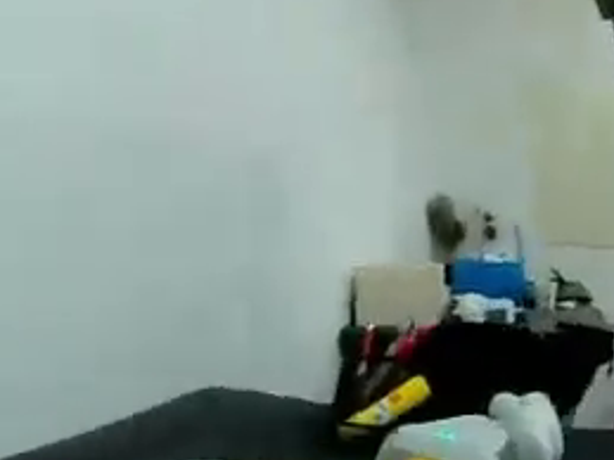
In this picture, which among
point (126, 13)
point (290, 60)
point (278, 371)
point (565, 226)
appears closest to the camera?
point (126, 13)

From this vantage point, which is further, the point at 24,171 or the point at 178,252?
the point at 178,252

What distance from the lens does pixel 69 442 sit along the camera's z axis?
0.506 meters

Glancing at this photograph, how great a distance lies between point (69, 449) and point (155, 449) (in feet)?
0.330

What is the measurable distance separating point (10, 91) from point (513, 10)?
217.5 centimetres

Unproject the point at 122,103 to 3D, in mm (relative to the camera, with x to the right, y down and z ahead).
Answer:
(-239, -173, 626)

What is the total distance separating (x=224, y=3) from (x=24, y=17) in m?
0.440

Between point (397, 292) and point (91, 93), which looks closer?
point (91, 93)

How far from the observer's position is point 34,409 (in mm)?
479

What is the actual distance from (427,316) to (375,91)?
0.710 metres

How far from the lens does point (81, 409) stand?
541 millimetres

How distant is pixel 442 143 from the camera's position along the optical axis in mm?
2187

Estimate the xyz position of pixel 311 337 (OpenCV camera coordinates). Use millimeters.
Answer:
(15, 232, 1089)

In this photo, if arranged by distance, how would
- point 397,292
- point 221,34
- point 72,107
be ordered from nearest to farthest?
point 72,107 → point 221,34 → point 397,292

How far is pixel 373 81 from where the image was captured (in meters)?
1.547

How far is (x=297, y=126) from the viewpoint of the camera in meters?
1.067

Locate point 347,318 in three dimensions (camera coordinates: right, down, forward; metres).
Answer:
(0.107, 0.220, 1.271)

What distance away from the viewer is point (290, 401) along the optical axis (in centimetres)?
68.0

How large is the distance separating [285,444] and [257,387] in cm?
37.1

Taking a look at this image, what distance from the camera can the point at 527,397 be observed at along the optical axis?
0.219 meters

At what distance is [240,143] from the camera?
2.851 feet

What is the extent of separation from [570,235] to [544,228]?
0.128 metres
